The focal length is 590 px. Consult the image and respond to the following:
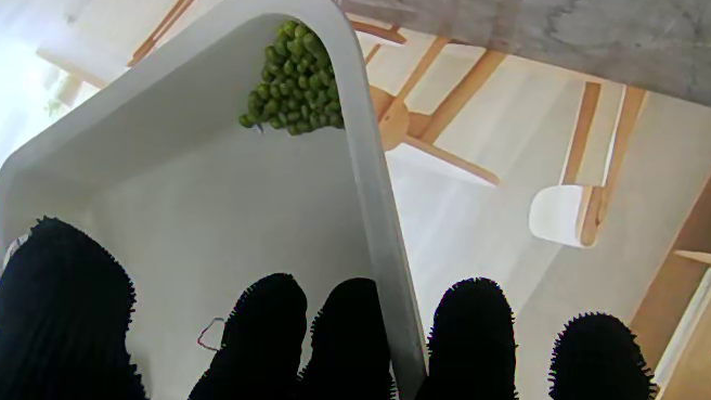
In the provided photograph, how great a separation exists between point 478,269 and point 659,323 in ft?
0.40

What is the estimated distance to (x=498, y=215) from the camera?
465mm

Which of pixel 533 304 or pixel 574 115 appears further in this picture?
pixel 574 115

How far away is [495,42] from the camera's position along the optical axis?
1.682ft

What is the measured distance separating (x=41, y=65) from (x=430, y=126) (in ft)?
1.83

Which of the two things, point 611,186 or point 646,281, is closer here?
point 646,281

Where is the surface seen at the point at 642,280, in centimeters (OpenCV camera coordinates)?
(19.3, 5.5, 40.8)

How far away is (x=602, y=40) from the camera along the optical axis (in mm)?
428

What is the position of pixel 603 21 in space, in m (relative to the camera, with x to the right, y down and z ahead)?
(0.158, -0.114, 0.400)

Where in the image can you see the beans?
[294,80]

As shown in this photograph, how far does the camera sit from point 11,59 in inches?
31.55

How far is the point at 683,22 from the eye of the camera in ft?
1.18

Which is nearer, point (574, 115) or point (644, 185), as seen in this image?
point (644, 185)

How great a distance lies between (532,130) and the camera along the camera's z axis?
48.9cm

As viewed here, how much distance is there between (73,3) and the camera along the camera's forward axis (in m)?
0.80

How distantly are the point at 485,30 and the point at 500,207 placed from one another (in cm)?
14.6

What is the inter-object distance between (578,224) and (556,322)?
7.6cm

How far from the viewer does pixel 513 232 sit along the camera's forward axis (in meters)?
0.45
